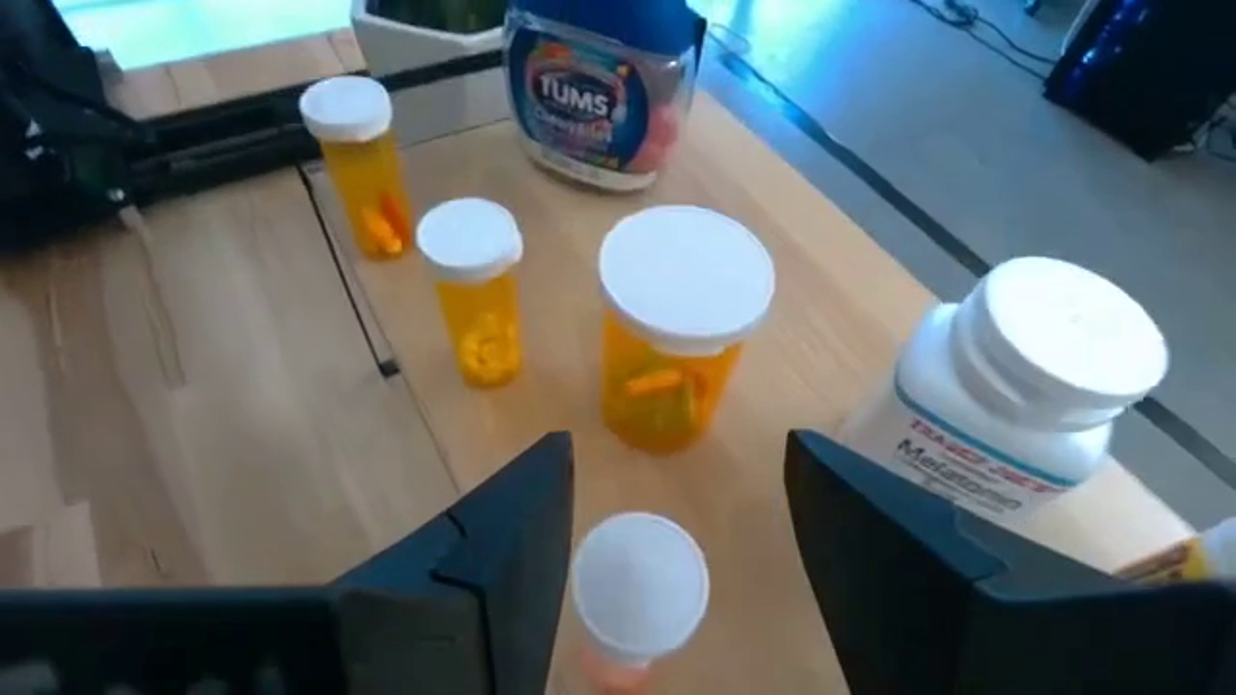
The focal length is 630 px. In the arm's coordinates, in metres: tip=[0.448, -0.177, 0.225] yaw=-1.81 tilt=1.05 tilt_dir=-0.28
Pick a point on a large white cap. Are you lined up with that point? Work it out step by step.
Large white cap: pixel (638, 568)
Spot straight below the gripper: (676, 505)
Offset right in the image ~ -0.007 m
Offset up in the image ~ -0.012 m
Image right, in the arm's axes = (cos(yaw), sin(yaw)) = (cos(-1.81), sin(-1.81)) = (-0.237, -0.972)
Image up, in the arm's axes = (-sin(yaw), cos(yaw)) = (0.972, -0.237)
Move = offset right * image right + offset up * image up = -0.007 * (-0.237, -0.972) + (-0.012) * (0.972, -0.237) = (-0.010, 0.010) m
New position = tip + move = (0.448, -0.177) + (-0.010, 0.010) = (0.438, -0.167) m
Distance to move = sqrt((-0.010)**2 + 0.010**2) = 0.014 m
Lined up (within 0.02 m)? 0.014 < 0.02, so yes
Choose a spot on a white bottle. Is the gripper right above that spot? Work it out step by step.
White bottle: pixel (1028, 363)
Spot straight below the gripper: (676, 505)
Offset right in the image ~ 0.072 m
Offset up in the image ~ 0.025 m
Image right, in the arm's axes = (cos(yaw), sin(yaw)) = (cos(-1.81), sin(-1.81)) = (-0.237, -0.972)
Image up, in the arm's axes = (-sin(yaw), cos(yaw)) = (0.972, -0.237)
Move = offset right * image right + offset up * image up = 0.072 * (-0.237, -0.972) + 0.025 * (0.972, -0.237) = (0.007, -0.076) m
New position = tip + move = (0.448, -0.177) + (0.007, -0.076) = (0.455, -0.253) m
Distance to move = sqrt(0.007**2 + (-0.076)**2) = 0.076 m
Lined up (within 0.02 m)? 0.076 >= 0.02, so no
